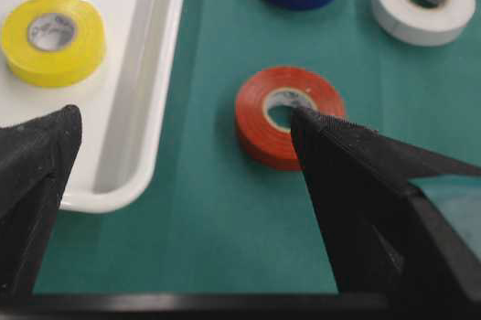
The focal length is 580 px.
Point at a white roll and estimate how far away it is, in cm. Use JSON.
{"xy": [422, 4], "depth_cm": 46.9}
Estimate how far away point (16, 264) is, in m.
0.126
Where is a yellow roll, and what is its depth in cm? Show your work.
Location: (53, 37)
Edges: (0, 40), (104, 40)
Size in the image = 104 − 0 = 104 px
True size ≈ 7.4 cm
Distance from the camera = focal length × true size / size in the image = 580 × 7.4 / 104 = 41.3 cm
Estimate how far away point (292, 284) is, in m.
0.347
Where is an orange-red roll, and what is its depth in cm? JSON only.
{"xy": [276, 86], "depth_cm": 40.3}
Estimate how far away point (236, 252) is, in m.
0.358
